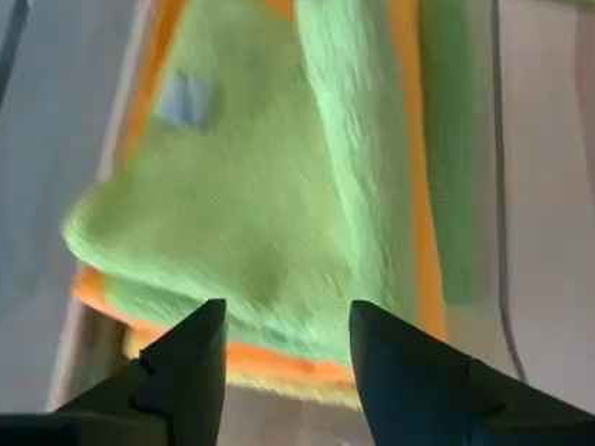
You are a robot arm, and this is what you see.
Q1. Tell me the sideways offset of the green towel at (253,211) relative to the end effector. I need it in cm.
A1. 0.8 centimetres left.

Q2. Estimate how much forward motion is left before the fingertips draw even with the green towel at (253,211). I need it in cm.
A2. 7.4 centimetres.

